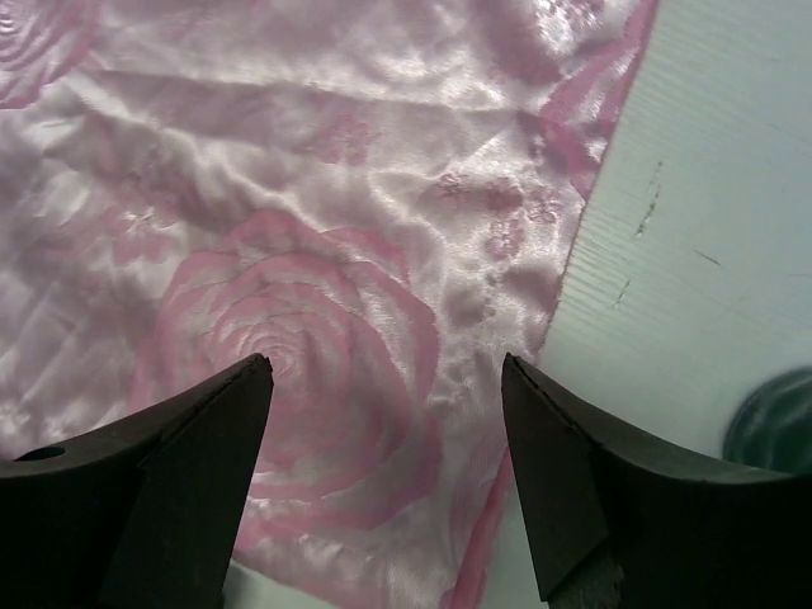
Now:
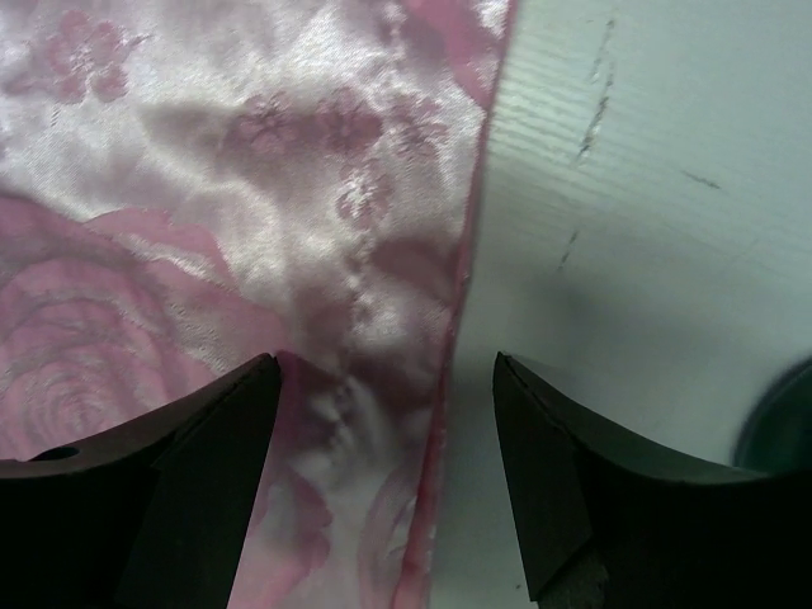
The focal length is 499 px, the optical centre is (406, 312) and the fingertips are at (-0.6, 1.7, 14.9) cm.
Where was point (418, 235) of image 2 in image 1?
[534, 268]
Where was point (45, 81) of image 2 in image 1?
[318, 149]
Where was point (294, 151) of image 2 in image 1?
[464, 209]
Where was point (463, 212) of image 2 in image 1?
[564, 258]
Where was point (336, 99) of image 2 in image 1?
[498, 183]
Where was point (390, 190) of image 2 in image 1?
[521, 239]
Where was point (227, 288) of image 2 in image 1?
[404, 286]
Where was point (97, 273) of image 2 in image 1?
[318, 266]
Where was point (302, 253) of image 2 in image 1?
[457, 269]
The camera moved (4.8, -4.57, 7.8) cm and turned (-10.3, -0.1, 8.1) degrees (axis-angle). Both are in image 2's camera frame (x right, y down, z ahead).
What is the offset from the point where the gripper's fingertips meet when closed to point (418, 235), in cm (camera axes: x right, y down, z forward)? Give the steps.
Same point in image 1: (534, 268)
Lens distortion: small
Without the rotation = (534, 268) rotated by (10.3, 0.1, -8.1) degrees = (525, 157)
Parallax in x = 525 − 418 = 107 px
Pixels from centre = 525 − 406 = 119 px
Depth = (focal length × move right − pixels from centre × move ahead) ÷ parallax = (499 × 4.8 − 119 × 7.8) ÷ 107 = (2395.2 − 928.2) ÷ 107 = 1467 ÷ 107 = 13.7 cm
Right of the camera = (x − centre x) × depth ÷ focal length = (418 − 406) × 13.7 ÷ 499 = 0.3 cm
Down from the camera = (y − centre y) × depth ÷ focal length = (235 − 312) × 13.7 ÷ 499 = -2.1 cm
Offset = (right, down, depth) − fingertips = (0.3, -2.1, 13.7) − (-0.6, 1.7, 14.9) = (0.9, -3.8, -1.2) cm
Between the fingers? no
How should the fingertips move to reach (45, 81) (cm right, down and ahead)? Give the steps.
Same point in image 1: (318, 149)
Lens distortion: small
Without the rotation = (318, 149) rotated by (10.3, 0.1, -8.1) degrees = (282, 58)
Parallax in x = 282 − 45 = 237 px
Pixels from centre = 282 − 406 = -124 px
Depth = (focal length × move right − pixels from centre × move ahead) ÷ parallax = (499 × 4.8 − (-124) × 7.8) ÷ 237 = (2395.2 − (-967.2)) ÷ 237 = 3362.4 ÷ 237 = 14.2 cm
Right of the camera ≈ -10.4 cm
Down from the camera ≈ -6.7 cm
Offset = (right, down, depth) − fingertips = (-10.4, -6.7, 14.2) − (-0.6, 1.7, 14.9) = (-9.8, -8.4, -0.7) cm
Between the fingers? no
